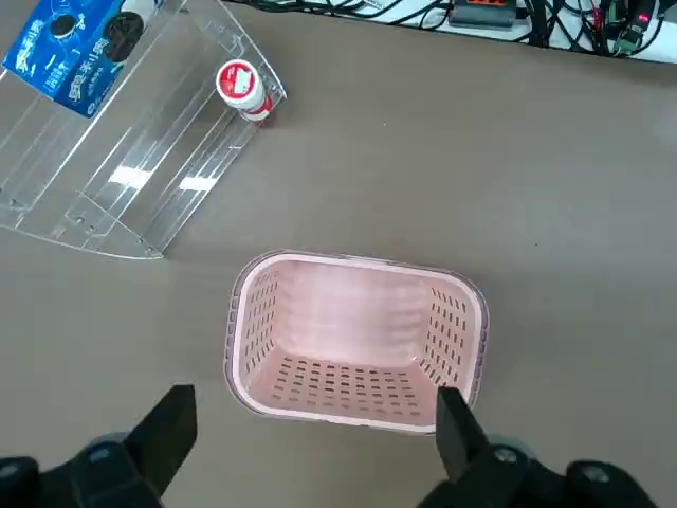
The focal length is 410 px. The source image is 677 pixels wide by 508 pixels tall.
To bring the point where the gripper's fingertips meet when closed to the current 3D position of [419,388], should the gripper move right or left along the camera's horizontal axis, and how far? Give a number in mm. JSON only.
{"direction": "right", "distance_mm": 120}

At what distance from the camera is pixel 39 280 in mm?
643

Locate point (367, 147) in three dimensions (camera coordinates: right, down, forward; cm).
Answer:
(4.2, -17.3, 63.2)

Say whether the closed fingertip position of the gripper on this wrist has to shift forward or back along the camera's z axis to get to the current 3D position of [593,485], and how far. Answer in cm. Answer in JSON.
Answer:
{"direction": "back", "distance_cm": 7.0}

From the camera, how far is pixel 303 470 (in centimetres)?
67.1

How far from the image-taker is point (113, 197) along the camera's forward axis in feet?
2.06

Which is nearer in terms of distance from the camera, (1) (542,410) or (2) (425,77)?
(2) (425,77)

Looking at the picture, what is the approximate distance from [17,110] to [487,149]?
709 millimetres

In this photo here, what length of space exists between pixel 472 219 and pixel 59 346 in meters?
0.69

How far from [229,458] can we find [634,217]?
758 mm

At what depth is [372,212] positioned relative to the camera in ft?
2.10

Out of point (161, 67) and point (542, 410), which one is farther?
point (542, 410)

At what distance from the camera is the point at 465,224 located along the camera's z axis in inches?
25.31

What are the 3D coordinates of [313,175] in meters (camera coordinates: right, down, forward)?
(-0.041, -0.131, 0.635)

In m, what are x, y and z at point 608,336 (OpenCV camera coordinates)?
(0.434, 0.123, 0.658)

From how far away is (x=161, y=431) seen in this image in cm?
11.4

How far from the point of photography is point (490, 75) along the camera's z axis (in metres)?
0.62

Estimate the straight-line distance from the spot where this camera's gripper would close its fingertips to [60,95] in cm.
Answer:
39.2

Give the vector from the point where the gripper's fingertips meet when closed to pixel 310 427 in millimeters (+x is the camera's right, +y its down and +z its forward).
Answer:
(-40, 222, 510)

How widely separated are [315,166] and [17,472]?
57.7 centimetres

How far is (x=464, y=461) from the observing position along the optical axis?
0.348ft

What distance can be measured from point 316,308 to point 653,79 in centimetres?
62.8

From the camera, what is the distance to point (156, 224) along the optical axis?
2.086 feet

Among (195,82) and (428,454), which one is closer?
(195,82)

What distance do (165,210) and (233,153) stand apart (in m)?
0.14
